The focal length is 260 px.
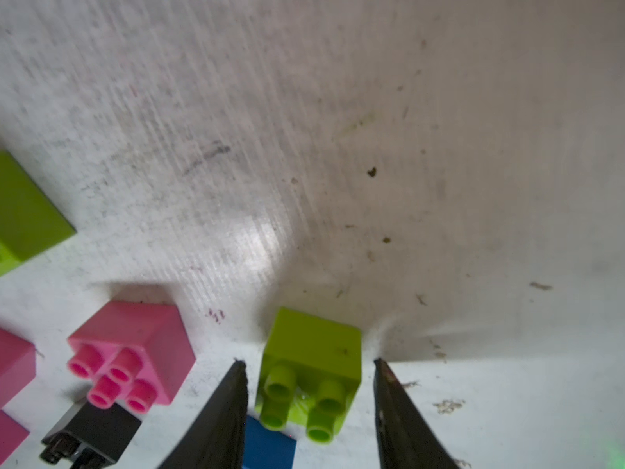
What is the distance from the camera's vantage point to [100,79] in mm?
70

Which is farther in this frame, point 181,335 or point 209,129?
point 181,335

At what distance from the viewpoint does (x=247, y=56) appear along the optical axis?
6.4cm

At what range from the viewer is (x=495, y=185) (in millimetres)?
70

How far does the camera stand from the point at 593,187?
0.067 meters

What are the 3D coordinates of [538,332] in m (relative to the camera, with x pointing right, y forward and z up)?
(0.076, 0.089, -0.031)

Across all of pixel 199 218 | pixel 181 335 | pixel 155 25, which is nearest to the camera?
pixel 155 25

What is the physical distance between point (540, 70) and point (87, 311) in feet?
0.558

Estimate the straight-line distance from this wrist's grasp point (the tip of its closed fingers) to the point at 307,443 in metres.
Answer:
0.063

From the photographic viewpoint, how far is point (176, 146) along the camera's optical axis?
7.6cm

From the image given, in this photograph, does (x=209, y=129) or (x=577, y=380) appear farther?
(x=577, y=380)

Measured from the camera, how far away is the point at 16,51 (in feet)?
0.228

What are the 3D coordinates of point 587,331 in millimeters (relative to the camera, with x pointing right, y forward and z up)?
(90, 86, -30)

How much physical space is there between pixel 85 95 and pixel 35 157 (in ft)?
0.099

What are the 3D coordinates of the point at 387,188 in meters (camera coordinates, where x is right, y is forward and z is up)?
(0.021, 0.074, 0.012)

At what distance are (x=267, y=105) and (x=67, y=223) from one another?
0.083m

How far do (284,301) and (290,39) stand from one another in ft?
0.247

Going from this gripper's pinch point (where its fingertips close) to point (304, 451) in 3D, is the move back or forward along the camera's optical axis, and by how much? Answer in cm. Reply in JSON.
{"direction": "forward", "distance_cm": 4.3}

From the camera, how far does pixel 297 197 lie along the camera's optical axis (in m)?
0.079

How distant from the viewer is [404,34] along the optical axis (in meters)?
0.058

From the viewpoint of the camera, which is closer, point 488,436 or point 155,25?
point 155,25

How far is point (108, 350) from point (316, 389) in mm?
76

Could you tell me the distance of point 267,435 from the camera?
133mm

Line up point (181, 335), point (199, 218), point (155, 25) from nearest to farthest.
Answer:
point (155, 25)
point (199, 218)
point (181, 335)

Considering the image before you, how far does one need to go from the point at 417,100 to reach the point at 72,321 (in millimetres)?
157

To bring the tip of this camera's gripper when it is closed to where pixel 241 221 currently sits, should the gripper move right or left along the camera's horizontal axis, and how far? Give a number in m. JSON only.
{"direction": "left", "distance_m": 0.023}

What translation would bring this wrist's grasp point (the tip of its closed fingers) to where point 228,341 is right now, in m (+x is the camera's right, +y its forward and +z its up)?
(-0.035, 0.014, 0.007)
